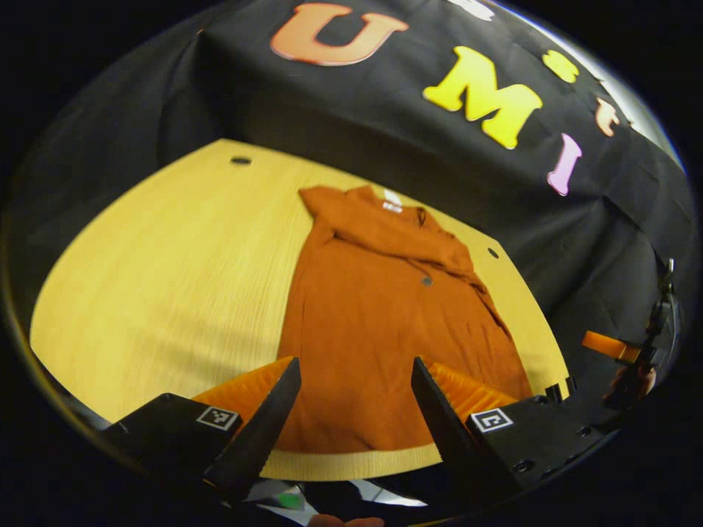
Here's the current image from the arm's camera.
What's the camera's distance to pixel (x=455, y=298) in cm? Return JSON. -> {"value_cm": 39.5}
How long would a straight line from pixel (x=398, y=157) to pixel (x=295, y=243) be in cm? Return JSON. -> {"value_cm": 44.9}
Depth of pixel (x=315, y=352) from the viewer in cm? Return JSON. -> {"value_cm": 22.6}
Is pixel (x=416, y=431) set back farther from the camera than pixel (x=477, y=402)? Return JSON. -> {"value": true}
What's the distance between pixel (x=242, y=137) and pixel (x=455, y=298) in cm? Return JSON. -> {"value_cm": 70.3}
